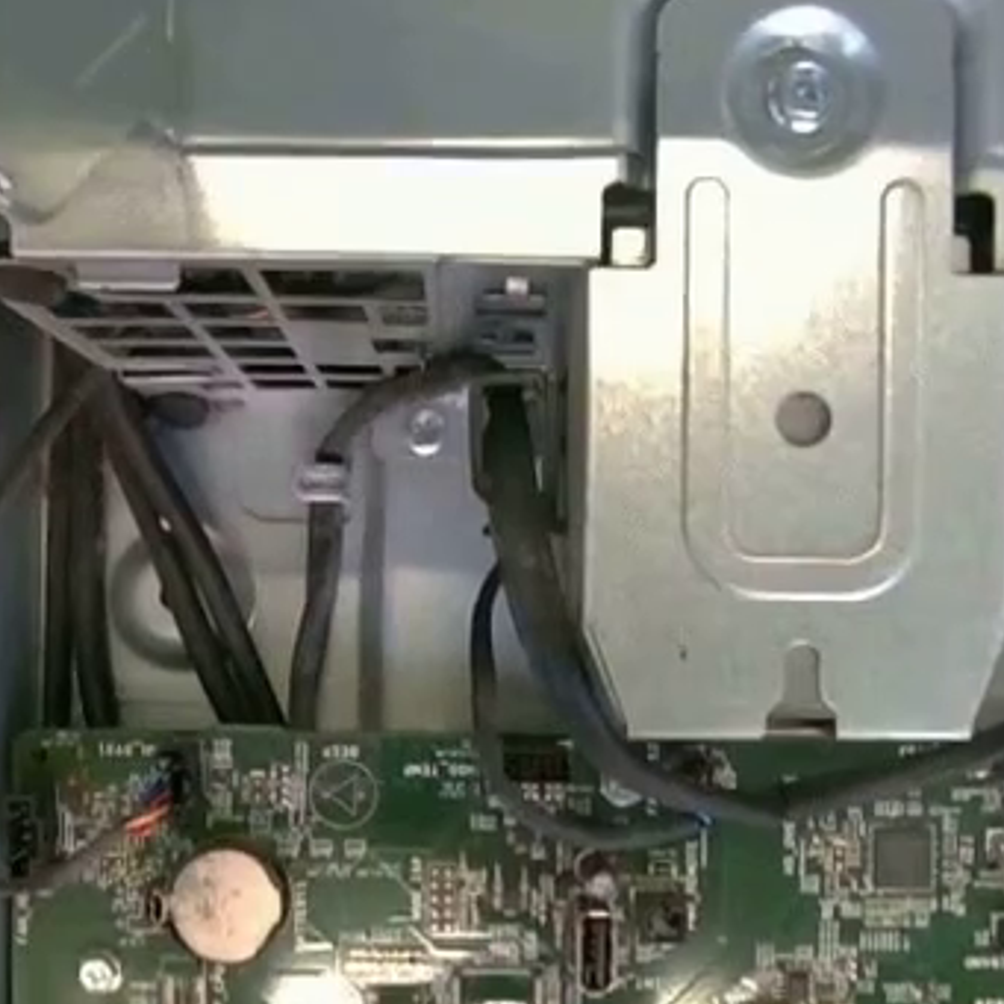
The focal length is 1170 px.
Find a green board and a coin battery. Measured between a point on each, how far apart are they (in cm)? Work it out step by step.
Green board: pixel (925, 925), depth ≈ 21.4 cm
Coin battery: pixel (228, 902), depth ≈ 20.6 cm
Offset in the image plane ≈ 12.7 cm
Depth offset = 21.4 − 20.6 = 0.8 cm
Straight-line distance = √(offset in the image plane² + depth offset²) = √(12.7² + 0.8²) = 12.7 cm
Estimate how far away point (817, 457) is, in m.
0.130
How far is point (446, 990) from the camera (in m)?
0.213
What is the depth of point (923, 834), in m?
0.214
